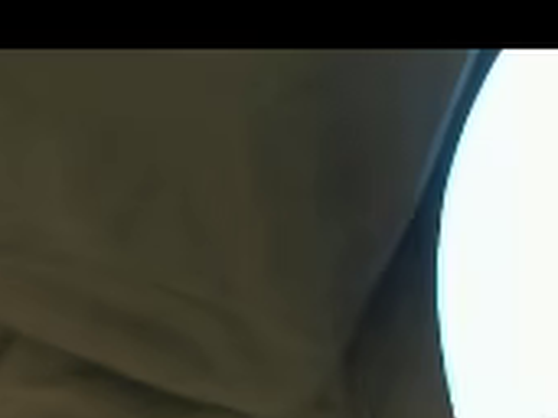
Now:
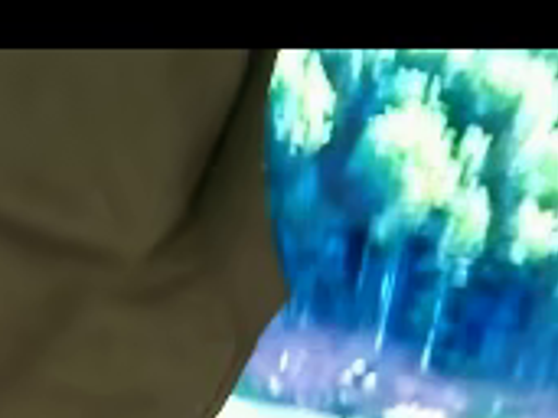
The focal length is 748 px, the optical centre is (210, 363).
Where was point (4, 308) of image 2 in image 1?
out of view
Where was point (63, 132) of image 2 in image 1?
[187, 259]
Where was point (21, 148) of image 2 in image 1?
[137, 280]
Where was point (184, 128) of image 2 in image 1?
[336, 248]
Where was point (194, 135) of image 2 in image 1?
[348, 255]
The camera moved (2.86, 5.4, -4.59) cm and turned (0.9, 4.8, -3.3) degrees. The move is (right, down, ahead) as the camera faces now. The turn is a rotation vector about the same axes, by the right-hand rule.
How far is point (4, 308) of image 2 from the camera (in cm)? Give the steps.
Same point in image 1: out of view, so can't triangulate
Estimated depth ≈ 28.9 cm
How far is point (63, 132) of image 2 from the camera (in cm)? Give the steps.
Same point in image 1: (187, 259)
Lens distortion: small
Corrected for the turn = (187, 259) rotated by (-0.9, -4.8, 3.3) degrees = (130, 267)
Disparity in y = 267 − 132 = 135 px
Pixels from centre = 267 − 363 = -96 px
Depth = (focal length × move down − pixels from centre × move ahead) / disparity = (748 × 5.4 − (-96) × (-4.59)) / 135 = (4039.2 − 440.64) / 135 = 3598.56 / 135 = 26.7 cm
